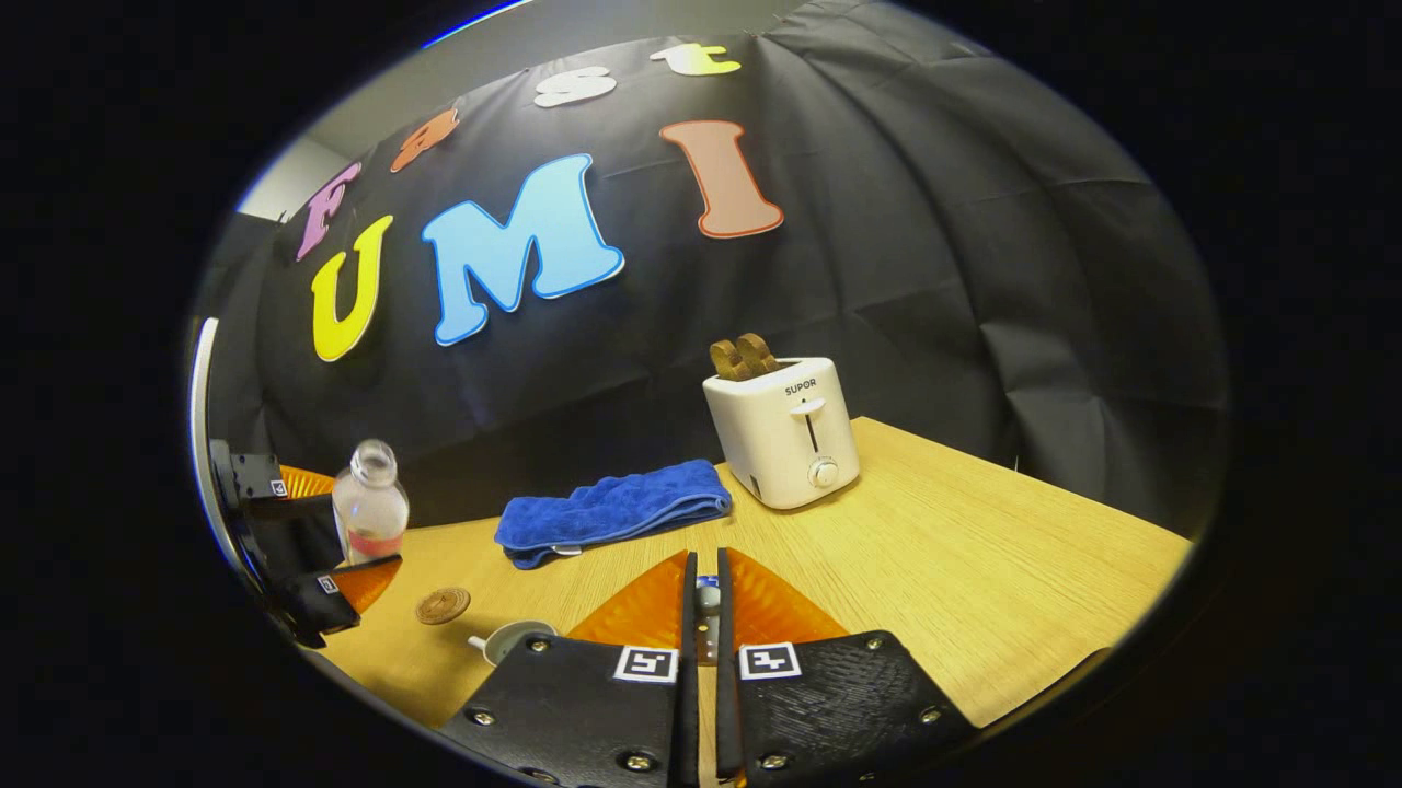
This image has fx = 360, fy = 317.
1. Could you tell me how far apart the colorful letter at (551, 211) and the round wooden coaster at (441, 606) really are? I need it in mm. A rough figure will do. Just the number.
677
